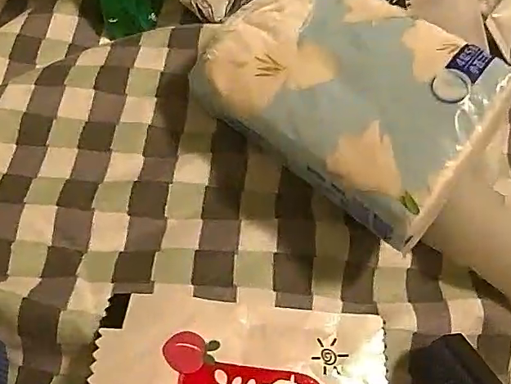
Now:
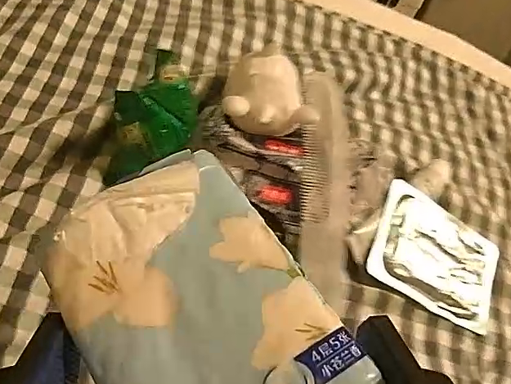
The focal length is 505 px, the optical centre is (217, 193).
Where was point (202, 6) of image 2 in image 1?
out of view
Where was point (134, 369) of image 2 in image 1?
moved
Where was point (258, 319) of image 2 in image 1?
moved
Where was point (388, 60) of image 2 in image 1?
out of view
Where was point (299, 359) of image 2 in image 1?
moved
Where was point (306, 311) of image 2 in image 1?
moved
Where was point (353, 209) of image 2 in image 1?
out of view
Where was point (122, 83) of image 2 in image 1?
out of view
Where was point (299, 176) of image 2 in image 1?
out of view
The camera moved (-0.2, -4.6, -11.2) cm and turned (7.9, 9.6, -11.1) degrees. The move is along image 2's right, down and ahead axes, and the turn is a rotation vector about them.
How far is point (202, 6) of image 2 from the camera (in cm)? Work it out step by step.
Match in image 1: out of view, so can't triangulate
Depth ~ 41.5 cm
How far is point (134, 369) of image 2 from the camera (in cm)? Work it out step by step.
Match in image 1: it moved, so can't triangulate
Depth ~ 9.8 cm
